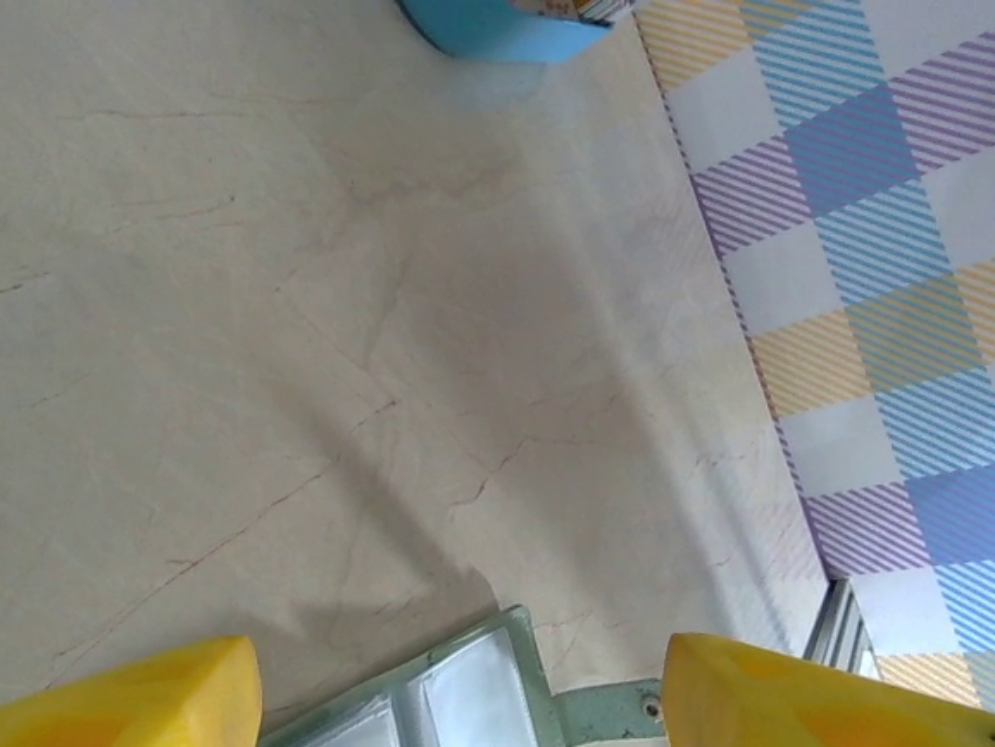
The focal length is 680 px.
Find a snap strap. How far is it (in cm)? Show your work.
Position in the image: (611, 711)
Edges: (607, 685), (614, 738)
Size in pixels = √((614 - 607)² + (738 - 685)²) = 53 px
Physical size ≈ 2.1 cm
Distance = focal length × physical size / size in pixels = 680 × 2.1 / 53 = 26.9 cm
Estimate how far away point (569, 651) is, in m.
0.293
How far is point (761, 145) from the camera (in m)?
0.658
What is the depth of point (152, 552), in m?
0.170
